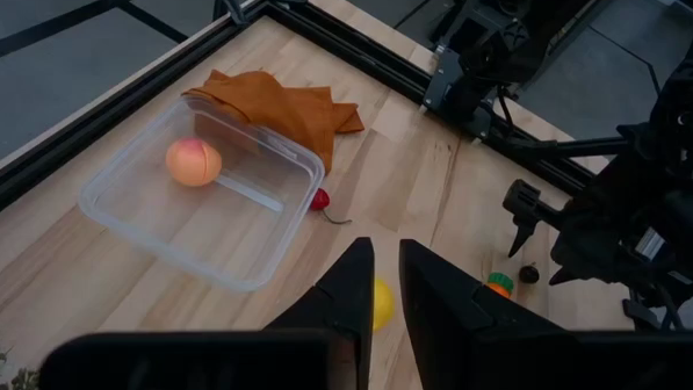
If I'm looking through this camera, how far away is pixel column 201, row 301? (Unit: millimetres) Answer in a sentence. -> The camera is separated from pixel column 201, row 301 by 345 millimeters.
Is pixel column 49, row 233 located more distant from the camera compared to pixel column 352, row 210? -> no
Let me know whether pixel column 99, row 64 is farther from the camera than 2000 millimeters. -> no
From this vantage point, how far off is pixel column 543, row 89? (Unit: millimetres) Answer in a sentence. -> Measured from the camera, pixel column 543, row 89 is 2722 millimeters away.
